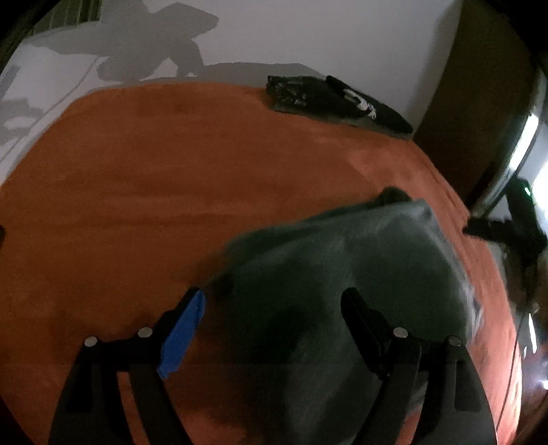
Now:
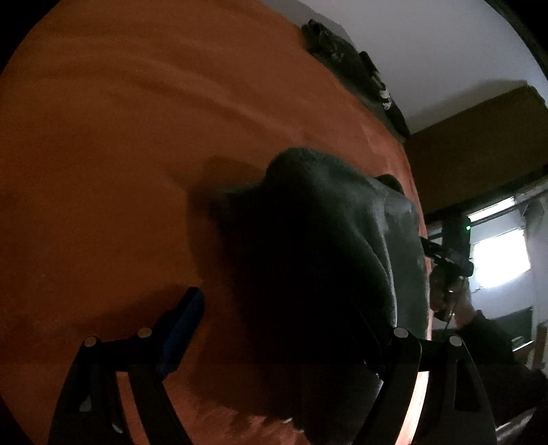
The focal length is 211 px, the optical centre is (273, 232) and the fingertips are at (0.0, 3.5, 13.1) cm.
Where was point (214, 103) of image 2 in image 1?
[193, 213]
